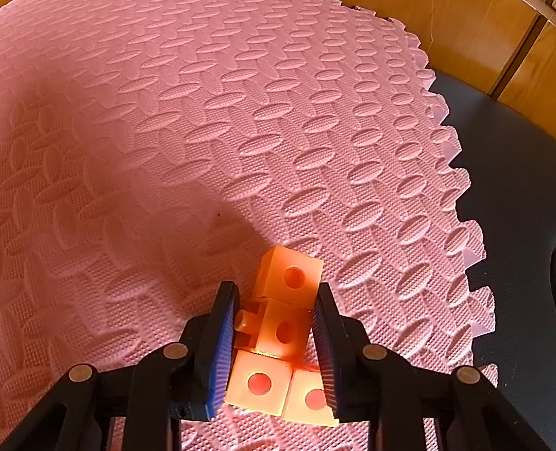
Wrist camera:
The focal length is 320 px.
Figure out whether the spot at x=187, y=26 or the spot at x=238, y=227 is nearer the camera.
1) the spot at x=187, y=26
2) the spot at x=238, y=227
2) the spot at x=238, y=227
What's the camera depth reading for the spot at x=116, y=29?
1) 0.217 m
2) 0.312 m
1) 0.217 m
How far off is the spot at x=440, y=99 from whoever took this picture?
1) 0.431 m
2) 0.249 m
2) 0.249 m
